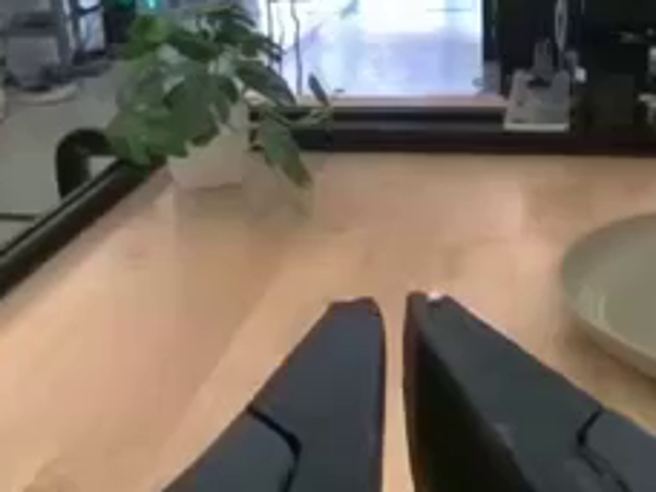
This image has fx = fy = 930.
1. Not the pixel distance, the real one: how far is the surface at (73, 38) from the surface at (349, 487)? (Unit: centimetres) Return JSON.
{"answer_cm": 434.3}
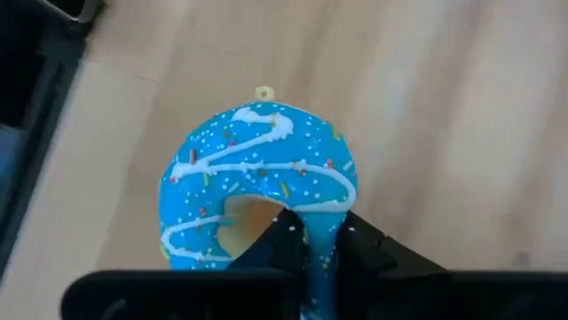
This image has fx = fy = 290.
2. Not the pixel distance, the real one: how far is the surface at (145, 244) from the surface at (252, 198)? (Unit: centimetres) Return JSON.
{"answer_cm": 8.2}
